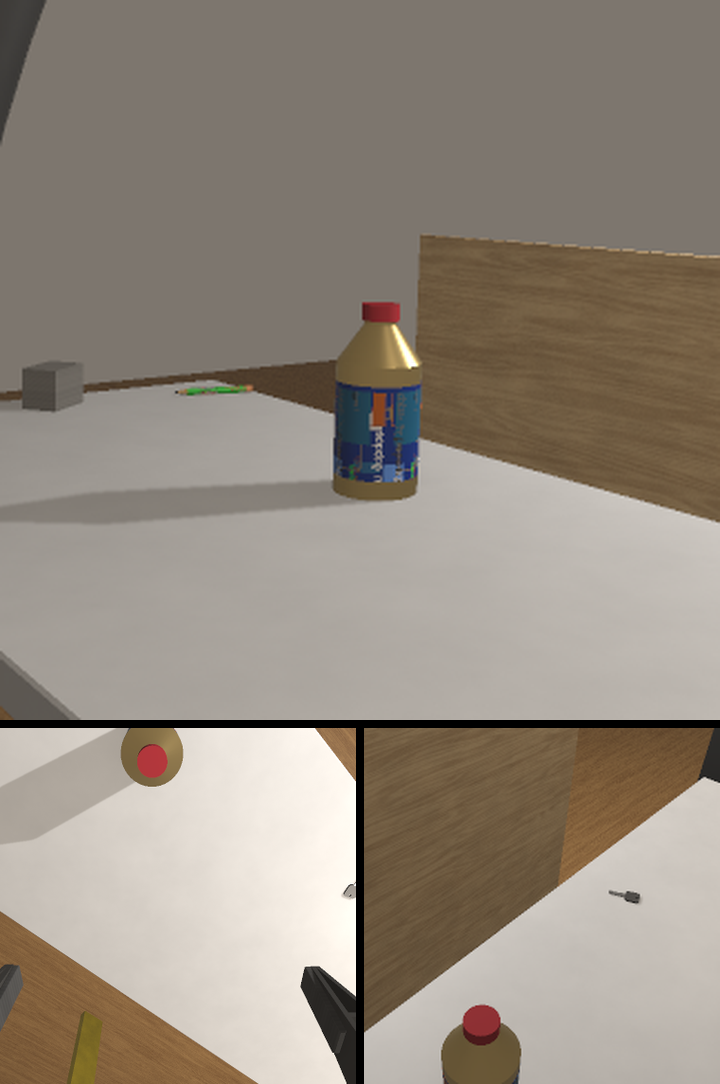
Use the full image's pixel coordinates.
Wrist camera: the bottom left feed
In which lateral direction, left or right, does the bottle sit relative to the gripper?
Answer:
Left
tcp to the bottle along the approach axis, how far
(in m)
Answer:
0.29 m
Point the gripper at the bottle: going by the camera picture, up or down?
Answer:
Up
